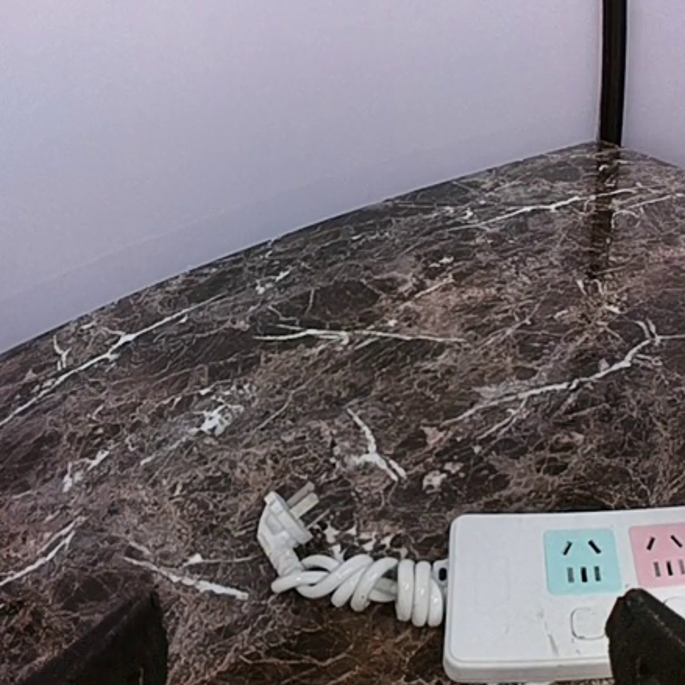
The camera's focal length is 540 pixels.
Camera's-eye view: which sideways move, left or right, would risk hitting the plug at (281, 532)?
Answer: left
Taking the plug as zero, is the gripper's sideways error toward the camera's right or left?
Answer: right
